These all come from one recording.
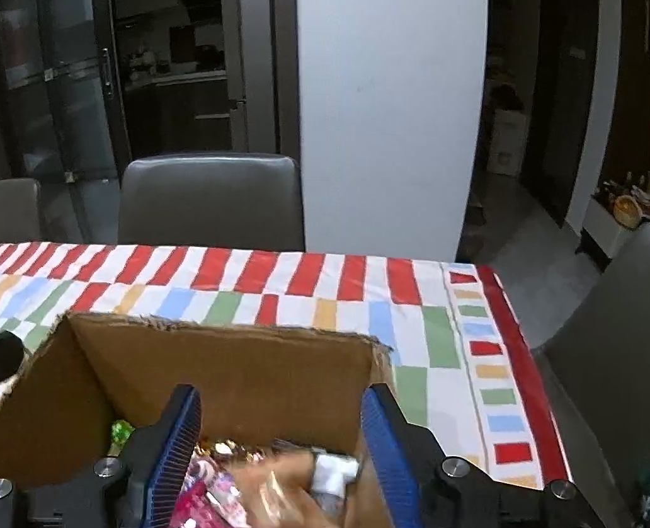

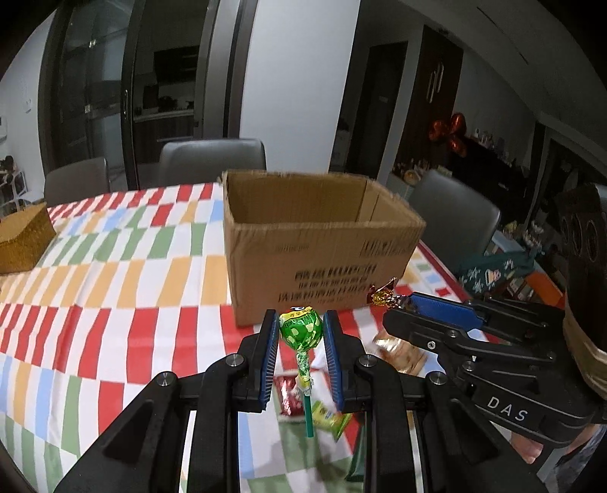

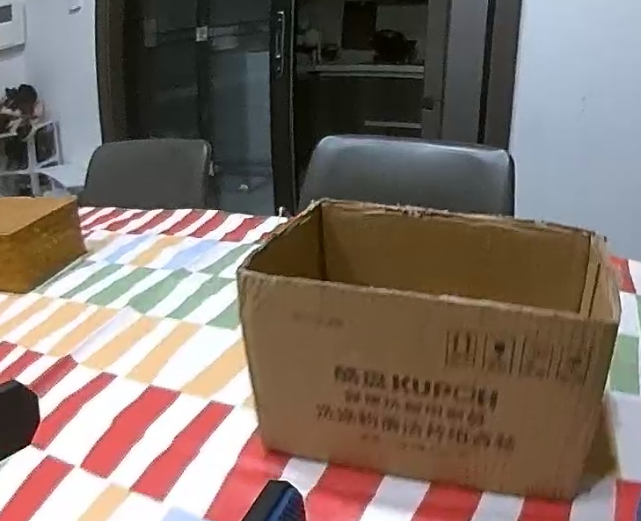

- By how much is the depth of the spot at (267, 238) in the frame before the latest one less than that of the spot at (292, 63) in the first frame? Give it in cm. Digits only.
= 91.4
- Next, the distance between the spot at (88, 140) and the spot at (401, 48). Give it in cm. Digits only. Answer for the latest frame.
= 238.0
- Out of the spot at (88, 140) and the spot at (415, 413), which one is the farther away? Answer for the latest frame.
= spot at (88, 140)
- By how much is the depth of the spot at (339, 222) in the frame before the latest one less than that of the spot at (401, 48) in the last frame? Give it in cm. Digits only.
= 326.5
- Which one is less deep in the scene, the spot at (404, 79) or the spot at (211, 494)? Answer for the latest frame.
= spot at (211, 494)
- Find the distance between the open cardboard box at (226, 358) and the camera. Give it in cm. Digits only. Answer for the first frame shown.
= 25.1
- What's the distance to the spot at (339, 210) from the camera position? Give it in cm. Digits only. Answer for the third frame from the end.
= 139.4
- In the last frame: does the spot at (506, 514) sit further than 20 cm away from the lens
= Yep
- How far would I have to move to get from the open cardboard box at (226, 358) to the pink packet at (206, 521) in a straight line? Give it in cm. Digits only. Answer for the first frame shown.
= 12.5
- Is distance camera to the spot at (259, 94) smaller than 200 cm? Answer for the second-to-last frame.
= Yep
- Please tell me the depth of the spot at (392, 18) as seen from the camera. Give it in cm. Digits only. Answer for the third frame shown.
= 365.1
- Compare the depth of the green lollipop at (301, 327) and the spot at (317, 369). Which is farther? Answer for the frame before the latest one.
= spot at (317, 369)
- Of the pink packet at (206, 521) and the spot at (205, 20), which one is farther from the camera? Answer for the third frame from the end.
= spot at (205, 20)
